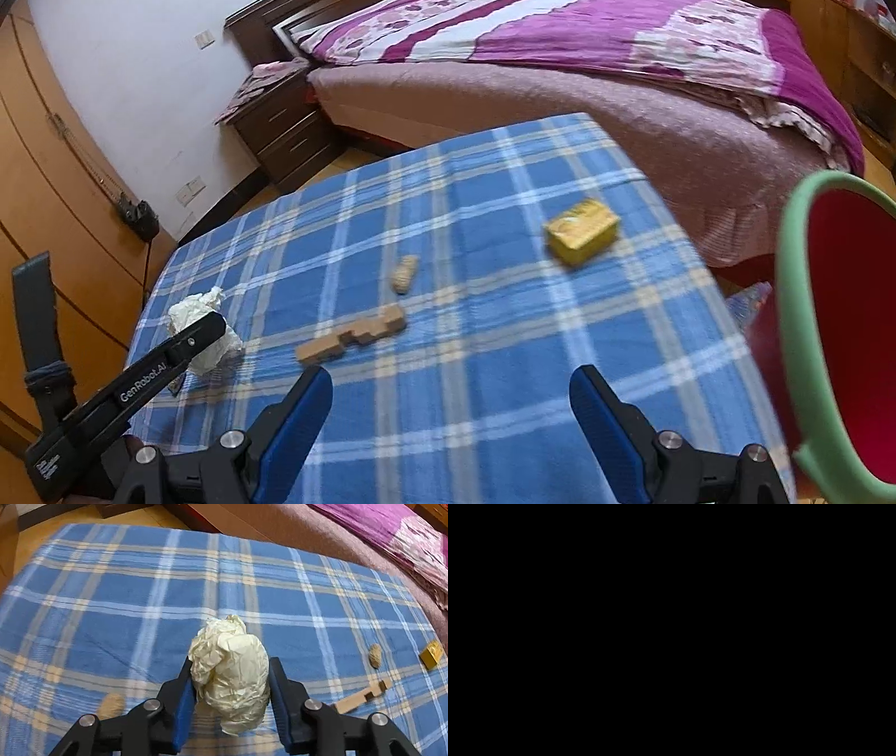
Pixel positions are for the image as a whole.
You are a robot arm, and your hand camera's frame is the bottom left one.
Q: Grasp planning: width of the crumpled cream paper ball at x=231, y=674? A rough figure will do.
A: 0.04 meters
Q: Say how far the blue plaid table at x=129, y=590 is from the crumpled cream paper ball at x=231, y=674. A rough figure will do.
A: 0.13 meters
Q: How far is the blue plaid table at x=129, y=590 from me, looking through this camera? A rough figure will do.
A: 0.18 meters
